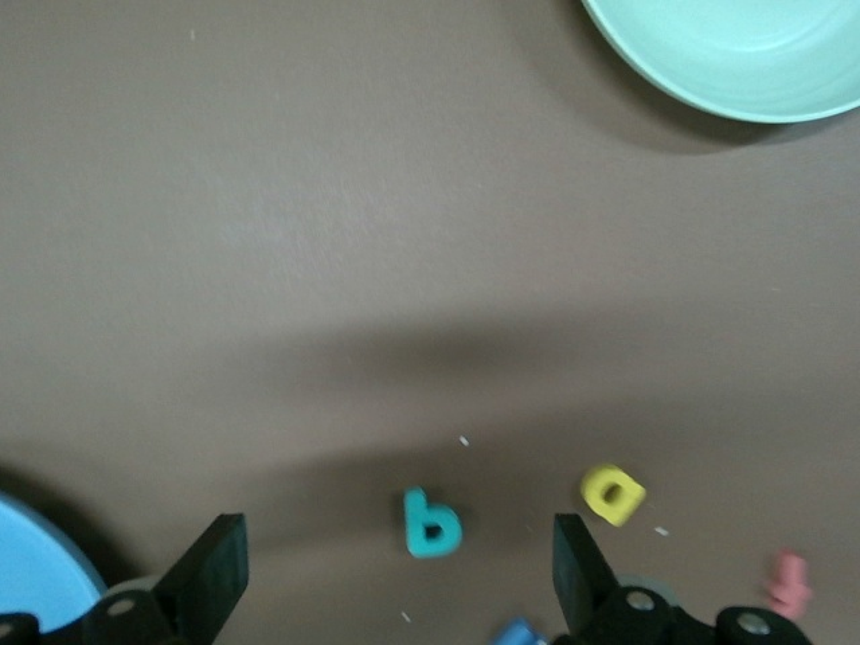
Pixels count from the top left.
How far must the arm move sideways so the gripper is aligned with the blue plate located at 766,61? Right 16.4 cm
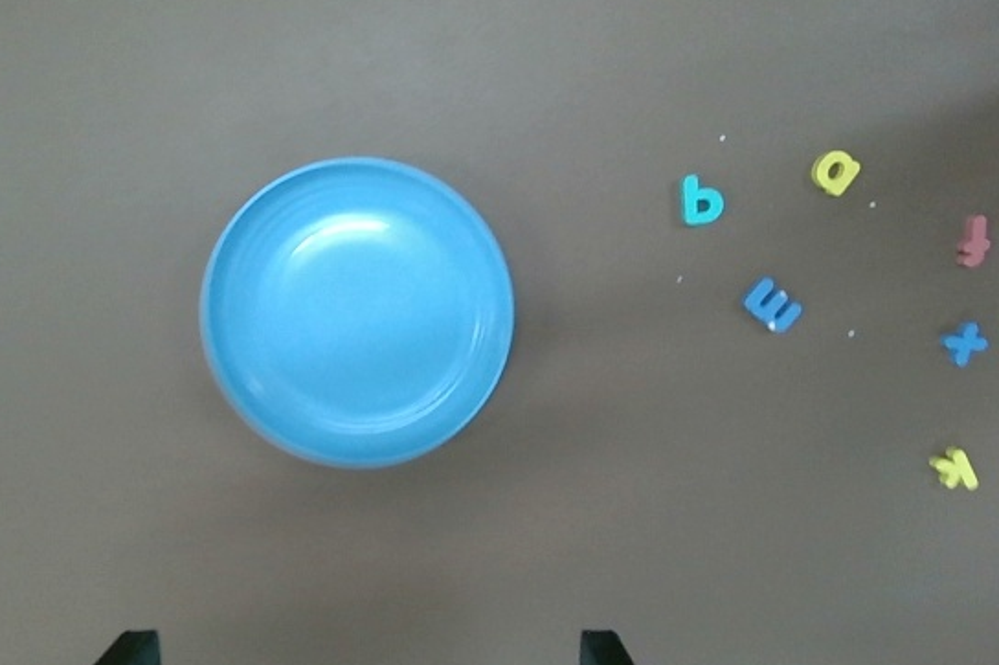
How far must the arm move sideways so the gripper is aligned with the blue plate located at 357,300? Left 2.9 cm
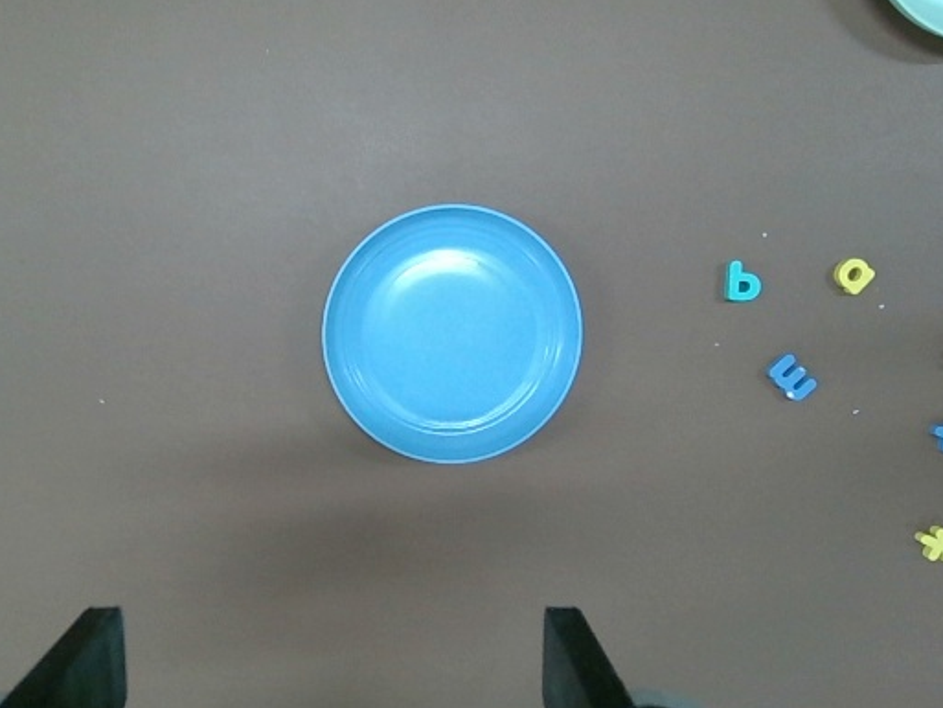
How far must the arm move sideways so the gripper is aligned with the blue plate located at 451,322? Right 6.5 cm
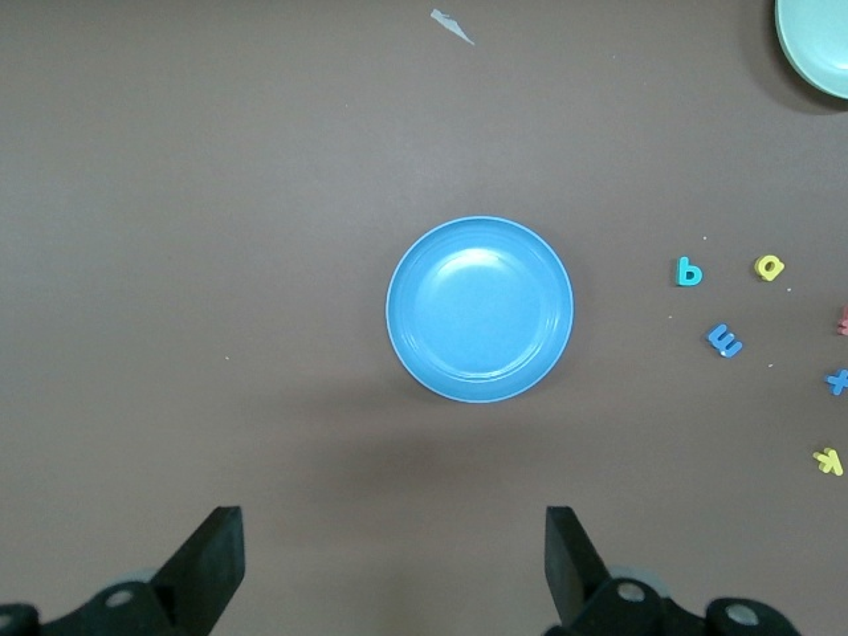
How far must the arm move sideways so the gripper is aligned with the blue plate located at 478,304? Right 6.5 cm
